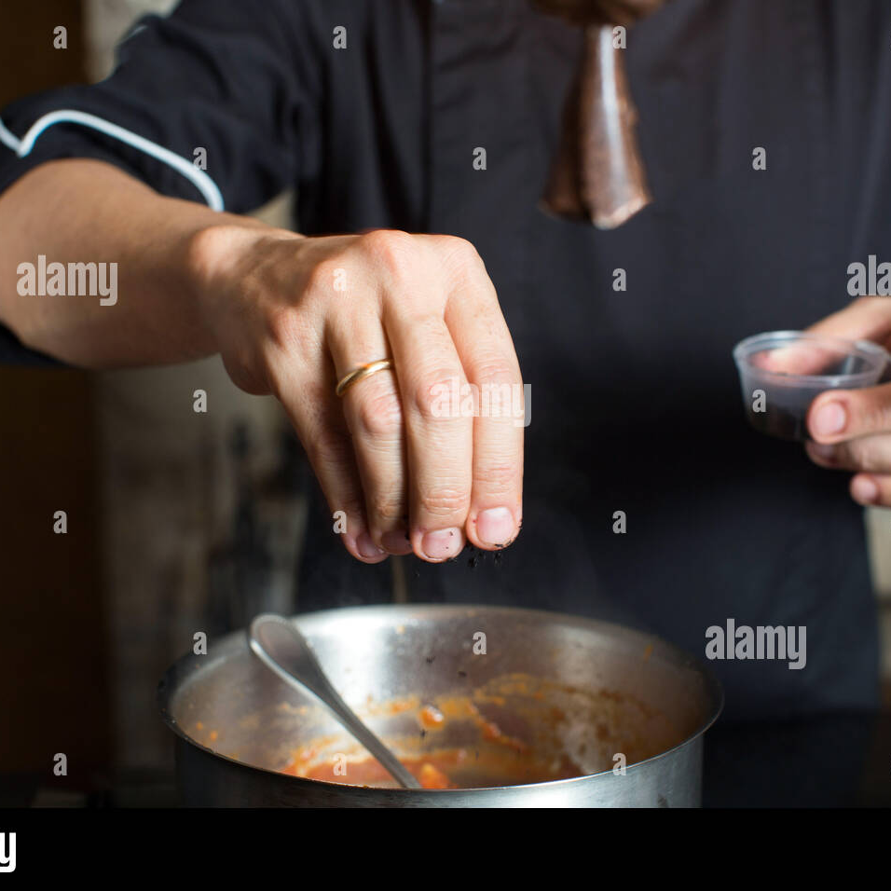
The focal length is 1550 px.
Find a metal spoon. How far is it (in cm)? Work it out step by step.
Pixel: (316, 684)
Opposite edges: (254, 618), (415, 788)
Size in pixels = √((415 − 254)² + (788 − 618)²) = 234 px
Real size ≈ 8.9 cm
Depth = focal length × real size ÷ size in pixels = 1550 × 8.9 ÷ 234 = 59.0 cm
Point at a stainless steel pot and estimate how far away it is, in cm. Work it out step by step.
Pixel: (429, 664)
Opposite edges: (162, 712), (719, 702)
Size in pixels = √((719 − 162)² + (712 − 702)²) = 557 px
Real size ≈ 21.9 cm
Depth = focal length × real size ÷ size in pixels = 1550 × 21.9 ÷ 557 = 60.9 cm
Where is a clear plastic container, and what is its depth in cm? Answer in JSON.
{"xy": [803, 375], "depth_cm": 69.6}
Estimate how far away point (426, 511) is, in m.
0.502
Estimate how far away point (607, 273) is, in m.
0.896
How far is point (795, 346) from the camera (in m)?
0.713
